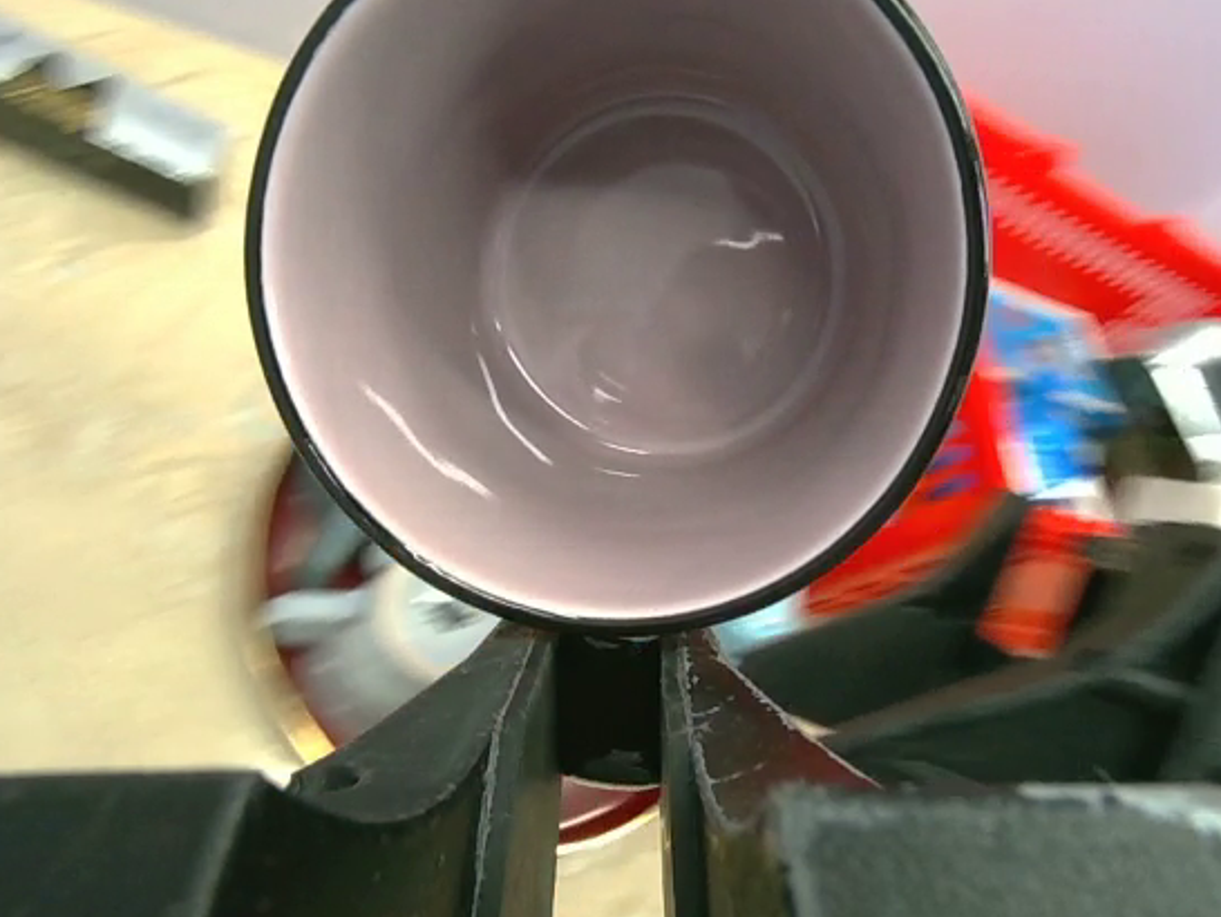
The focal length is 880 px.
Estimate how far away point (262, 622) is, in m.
0.413
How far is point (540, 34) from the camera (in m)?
0.125
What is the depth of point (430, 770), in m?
0.075
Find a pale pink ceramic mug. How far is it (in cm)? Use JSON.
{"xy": [616, 233], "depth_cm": 15.1}
